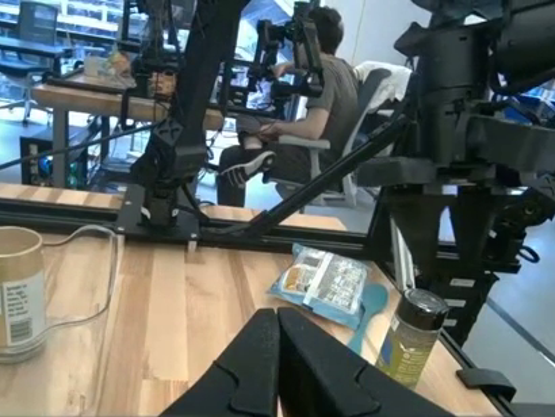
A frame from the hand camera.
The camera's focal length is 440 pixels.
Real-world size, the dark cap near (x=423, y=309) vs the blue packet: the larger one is the blue packet.
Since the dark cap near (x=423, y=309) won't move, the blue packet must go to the right in the image to meet it.
